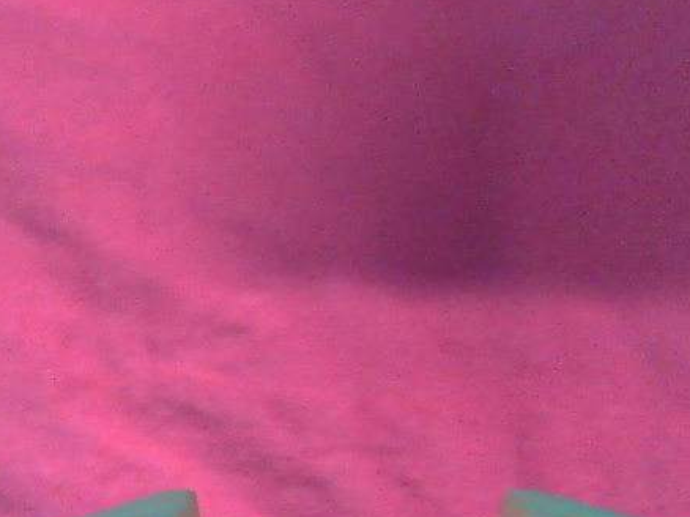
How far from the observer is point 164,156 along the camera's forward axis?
0.516ft

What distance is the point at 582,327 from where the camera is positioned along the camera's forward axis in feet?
0.50

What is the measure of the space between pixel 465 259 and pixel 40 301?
11.0 centimetres

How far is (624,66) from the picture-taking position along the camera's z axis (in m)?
0.15

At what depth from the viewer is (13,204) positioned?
16.0 cm

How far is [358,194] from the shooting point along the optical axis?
0.507 ft

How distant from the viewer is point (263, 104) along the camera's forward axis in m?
0.16

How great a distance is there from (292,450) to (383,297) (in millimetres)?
46

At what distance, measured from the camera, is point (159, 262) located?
15.8 centimetres

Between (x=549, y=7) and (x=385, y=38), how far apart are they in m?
0.04

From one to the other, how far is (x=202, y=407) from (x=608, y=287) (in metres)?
0.11

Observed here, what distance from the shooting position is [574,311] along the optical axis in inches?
5.98

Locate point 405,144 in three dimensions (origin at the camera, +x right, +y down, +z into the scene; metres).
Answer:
(0.015, -0.028, 0.154)

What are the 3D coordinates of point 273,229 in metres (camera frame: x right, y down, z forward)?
(-0.018, -0.007, 0.156)

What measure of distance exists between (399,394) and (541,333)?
0.04 m

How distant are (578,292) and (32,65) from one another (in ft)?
0.49

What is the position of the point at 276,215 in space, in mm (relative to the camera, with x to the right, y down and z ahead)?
(-17, -11, 156)

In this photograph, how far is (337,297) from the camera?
155 mm
